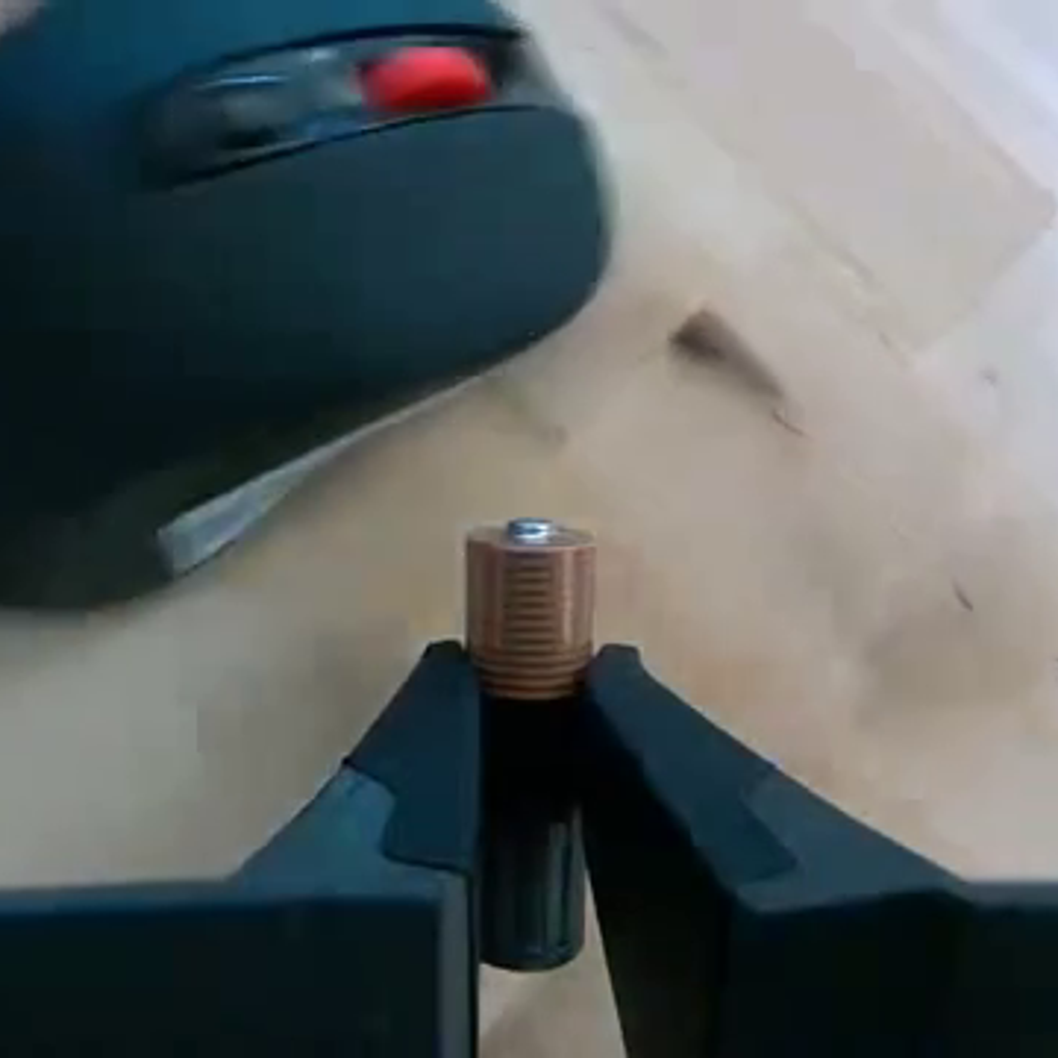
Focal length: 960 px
1. Suppose the robot picks up the copper-topped battery @ (530, 556), then the dark computer mouse. Which way does its hand move between the picks, right or left?
left
2. Which way does the copper-topped battery @ (530, 556) slide in the picture if it's pulled away from the dark computer mouse, left or right?
right
3. If a level laser beam moves upward across the image from its bottom, which of the copper-topped battery @ (530, 556) or the dark computer mouse does it cross first?
the copper-topped battery
